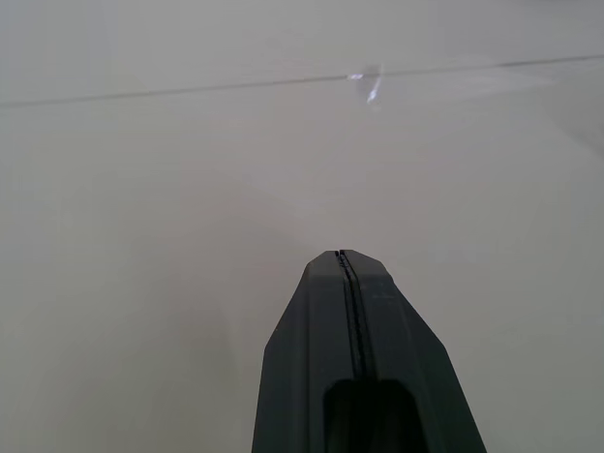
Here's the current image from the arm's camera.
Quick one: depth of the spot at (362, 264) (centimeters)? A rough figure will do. 8 centimeters.
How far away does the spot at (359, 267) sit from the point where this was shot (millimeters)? 79 millimeters.
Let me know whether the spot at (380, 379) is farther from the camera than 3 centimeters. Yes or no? Yes.
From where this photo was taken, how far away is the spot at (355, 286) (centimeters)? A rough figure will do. 7 centimeters.
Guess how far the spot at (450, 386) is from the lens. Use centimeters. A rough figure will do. 6 centimeters.
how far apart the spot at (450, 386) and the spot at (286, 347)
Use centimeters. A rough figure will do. 3 centimeters.
